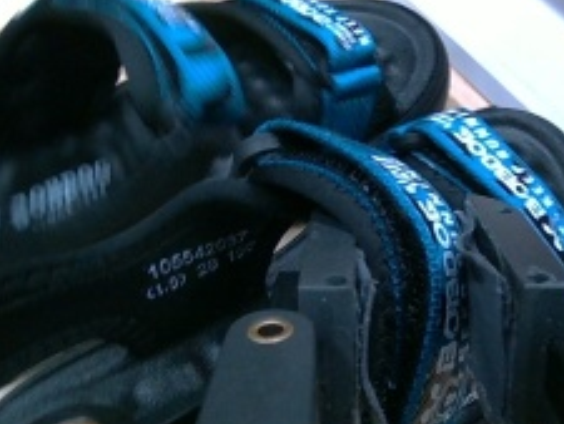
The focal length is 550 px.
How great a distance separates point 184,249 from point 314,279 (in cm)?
3.6

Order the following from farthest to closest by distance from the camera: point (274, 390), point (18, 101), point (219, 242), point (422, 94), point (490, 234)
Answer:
1. point (422, 94)
2. point (18, 101)
3. point (219, 242)
4. point (490, 234)
5. point (274, 390)

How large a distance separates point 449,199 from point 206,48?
0.058 metres

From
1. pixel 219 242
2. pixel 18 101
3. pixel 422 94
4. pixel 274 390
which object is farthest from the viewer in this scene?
pixel 422 94

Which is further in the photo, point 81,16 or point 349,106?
point 349,106

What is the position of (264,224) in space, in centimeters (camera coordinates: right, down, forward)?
(-0.3, 0.2, 10.8)

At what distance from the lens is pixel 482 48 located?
0.740 feet

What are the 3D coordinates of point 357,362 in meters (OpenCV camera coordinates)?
(0.010, 0.020, 0.073)

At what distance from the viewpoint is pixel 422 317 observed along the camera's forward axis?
84 mm

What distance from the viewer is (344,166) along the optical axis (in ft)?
0.312

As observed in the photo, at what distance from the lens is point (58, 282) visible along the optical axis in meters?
0.099

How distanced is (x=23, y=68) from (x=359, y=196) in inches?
3.52

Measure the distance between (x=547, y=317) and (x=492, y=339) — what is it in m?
0.011

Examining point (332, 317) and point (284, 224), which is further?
point (284, 224)

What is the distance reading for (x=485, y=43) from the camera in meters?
0.228

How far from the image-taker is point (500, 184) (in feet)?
0.345

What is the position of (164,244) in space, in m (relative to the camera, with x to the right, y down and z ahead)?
(-0.020, 0.006, 0.102)

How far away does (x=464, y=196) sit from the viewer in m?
0.101

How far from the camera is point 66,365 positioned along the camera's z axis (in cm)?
10.1

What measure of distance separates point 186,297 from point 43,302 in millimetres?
24

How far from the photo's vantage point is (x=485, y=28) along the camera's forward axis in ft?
0.760

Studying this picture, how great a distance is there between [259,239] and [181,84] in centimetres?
3.5

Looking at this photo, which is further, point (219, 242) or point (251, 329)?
point (219, 242)
